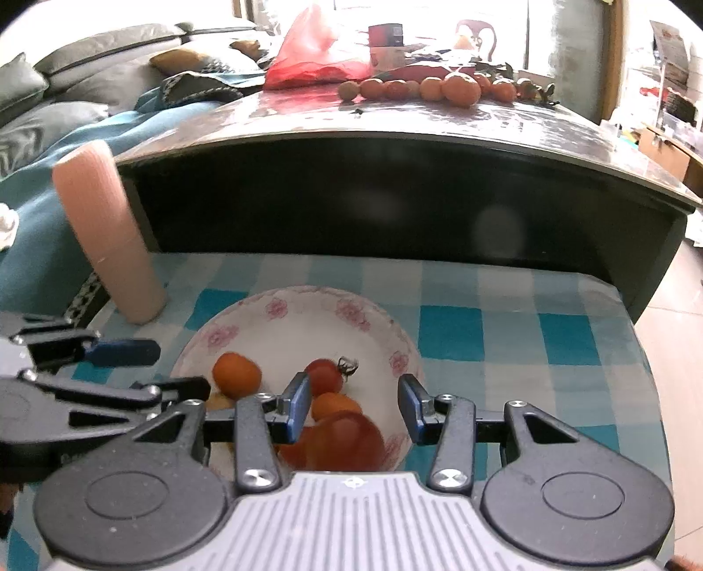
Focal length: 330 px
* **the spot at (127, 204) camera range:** 22.3 centimetres
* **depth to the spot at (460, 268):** 28.9 centimetres
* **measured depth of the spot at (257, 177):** 26.4 centimetres
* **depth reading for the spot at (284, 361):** 23.5 centimetres
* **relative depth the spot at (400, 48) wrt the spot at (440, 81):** 11.3 centimetres
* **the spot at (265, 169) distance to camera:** 25.6 centimetres
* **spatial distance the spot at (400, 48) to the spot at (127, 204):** 47.6 centimetres
